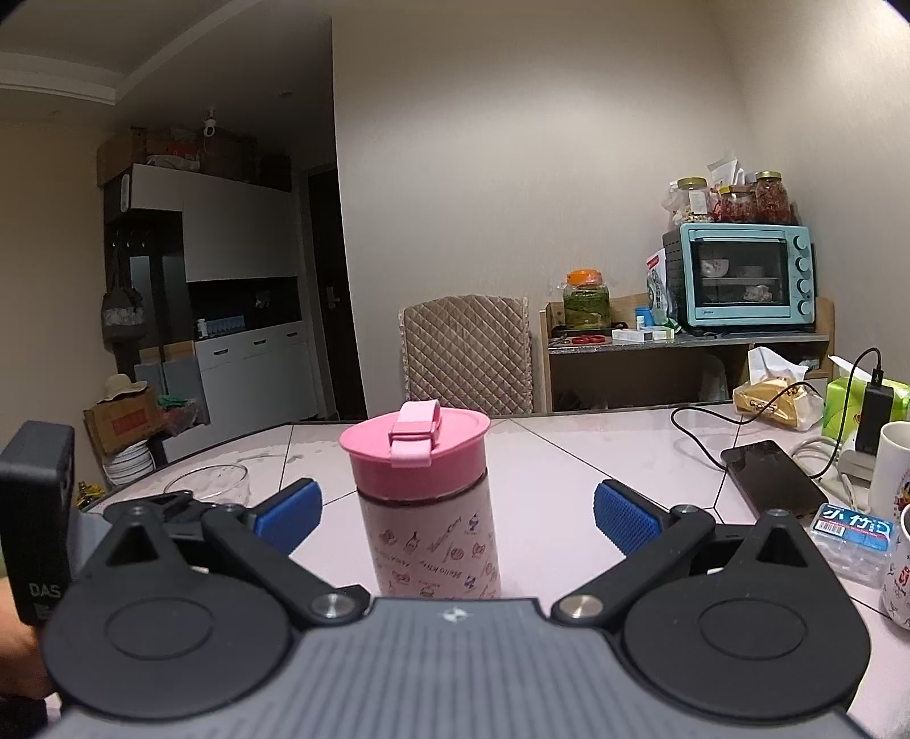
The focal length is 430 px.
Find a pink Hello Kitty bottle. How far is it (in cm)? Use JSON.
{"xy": [418, 460], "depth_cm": 20.6}
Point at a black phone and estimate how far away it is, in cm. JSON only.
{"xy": [762, 470], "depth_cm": 35.3}
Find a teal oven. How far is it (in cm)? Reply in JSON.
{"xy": [731, 275], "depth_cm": 99.2}
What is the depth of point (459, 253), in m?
1.436
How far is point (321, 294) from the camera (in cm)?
325.7
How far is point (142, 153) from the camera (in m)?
1.573
